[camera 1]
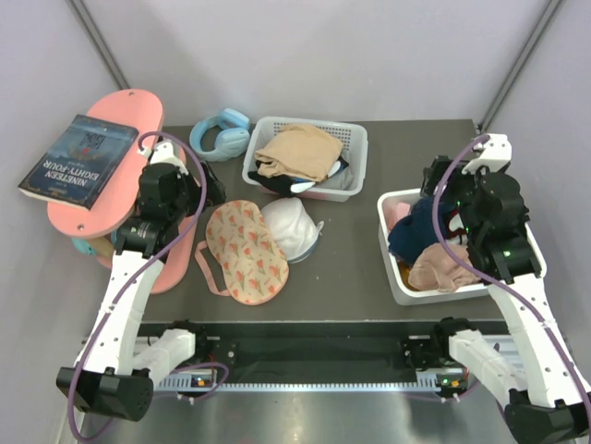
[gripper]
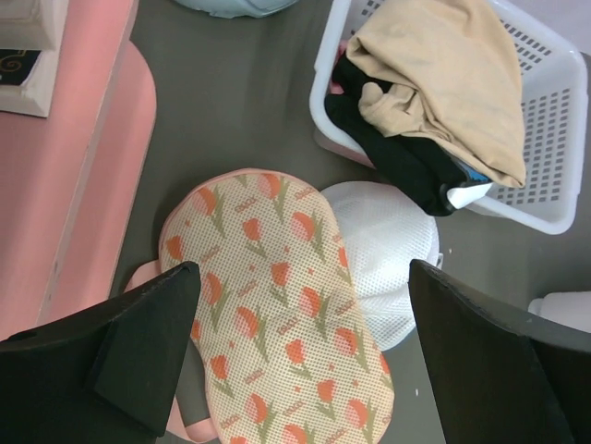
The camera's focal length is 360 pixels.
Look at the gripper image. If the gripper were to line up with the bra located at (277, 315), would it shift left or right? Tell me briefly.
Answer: The answer is left.
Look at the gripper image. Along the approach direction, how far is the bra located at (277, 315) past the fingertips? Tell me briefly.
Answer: Roughly 7.3 centimeters.
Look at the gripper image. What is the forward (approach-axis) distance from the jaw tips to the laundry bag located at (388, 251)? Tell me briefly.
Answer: Roughly 14.3 centimeters ahead of the tips.
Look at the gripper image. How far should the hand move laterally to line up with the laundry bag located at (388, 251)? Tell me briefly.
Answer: My estimate is 9.1 centimeters to the right.
